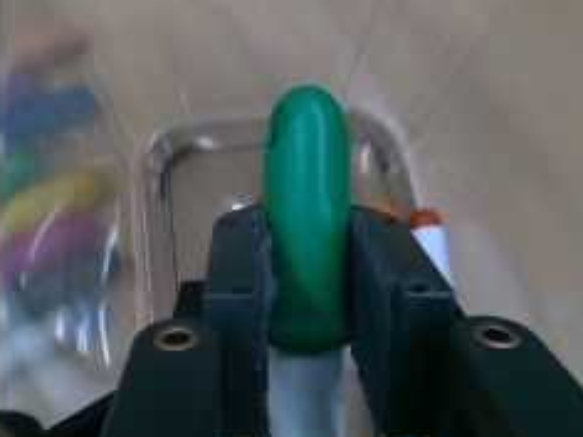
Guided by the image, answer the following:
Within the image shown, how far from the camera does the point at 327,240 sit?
0.324ft

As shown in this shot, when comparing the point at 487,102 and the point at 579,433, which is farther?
the point at 487,102

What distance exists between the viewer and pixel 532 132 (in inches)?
10.47

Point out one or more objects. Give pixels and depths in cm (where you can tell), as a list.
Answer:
- orange-tipped marker (426, 240)
- green-capped marker (307, 218): 9.9 cm

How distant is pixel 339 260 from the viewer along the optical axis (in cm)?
10.0

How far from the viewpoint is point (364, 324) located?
0.089 meters

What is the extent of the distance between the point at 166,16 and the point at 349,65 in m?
0.094

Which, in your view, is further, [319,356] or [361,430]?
[361,430]

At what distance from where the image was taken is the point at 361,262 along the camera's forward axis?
0.093 metres

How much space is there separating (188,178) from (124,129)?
39mm

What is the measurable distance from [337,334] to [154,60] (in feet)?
0.660

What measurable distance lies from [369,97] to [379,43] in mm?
33

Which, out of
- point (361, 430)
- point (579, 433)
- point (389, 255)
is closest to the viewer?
point (579, 433)

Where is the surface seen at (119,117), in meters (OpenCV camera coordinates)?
(-0.080, -0.047, 0.244)

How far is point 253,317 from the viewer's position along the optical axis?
74 mm

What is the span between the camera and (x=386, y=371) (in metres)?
0.077

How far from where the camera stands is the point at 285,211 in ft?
0.333

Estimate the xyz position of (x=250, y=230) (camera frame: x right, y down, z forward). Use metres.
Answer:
(-0.007, 0.002, 0.095)
